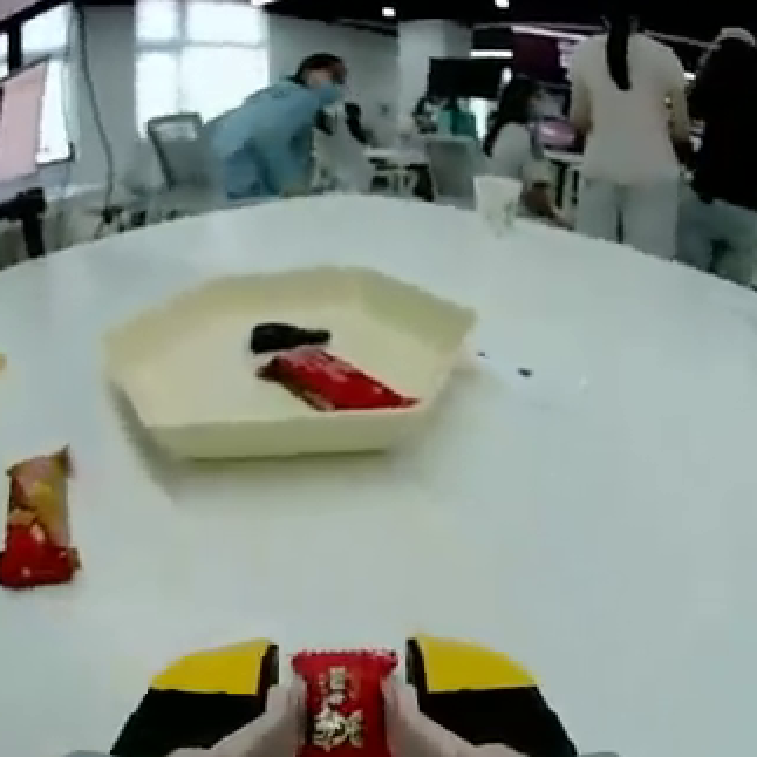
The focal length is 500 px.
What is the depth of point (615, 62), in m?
1.111
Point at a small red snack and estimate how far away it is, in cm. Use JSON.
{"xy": [343, 751], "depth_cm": 10.1}
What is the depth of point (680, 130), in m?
1.200
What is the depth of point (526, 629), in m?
0.146
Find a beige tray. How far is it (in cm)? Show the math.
Location: (181, 364)
Endpoints: (109, 374), (460, 351)
Size in pixels = √((460 - 109)² + (374 - 351)²) = 352 px
Physical size ≈ 20.6 cm
Depth = focal length × physical size / size in pixels = 500 × 20.6 / 352 = 29.3 cm
